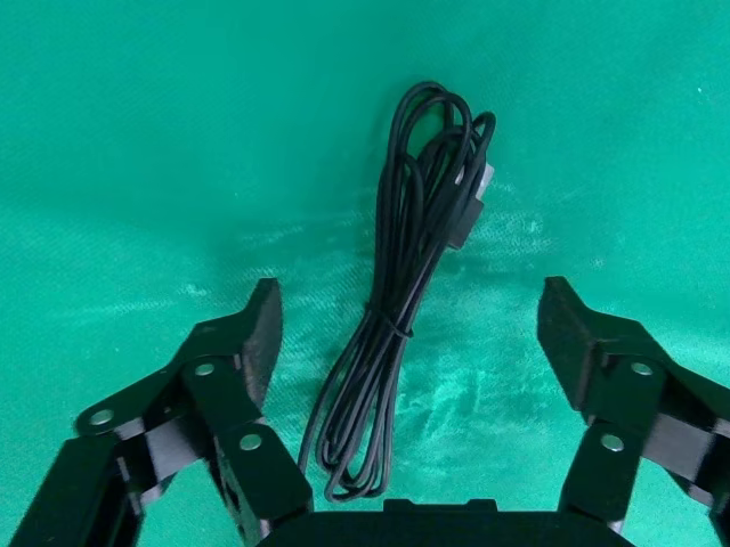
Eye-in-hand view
Compare the point at (538, 165) with the point at (728, 324): which one is closer to the camera?
The point at (538, 165).
distance camera the point at (496, 56)
About 15.5 cm.
How far is the point at (496, 56) to the point at (484, 244)?
About 6.0 cm.
How far is the point at (208, 508) from me, looking through this camera?
About 18.2 cm.
Need depth of the point at (642, 227) from the camera.
About 17.5 cm.
More than 30 cm between the camera and the point at (343, 242)?
No.
Depth estimate for the point at (484, 244), please.
About 16.9 cm.
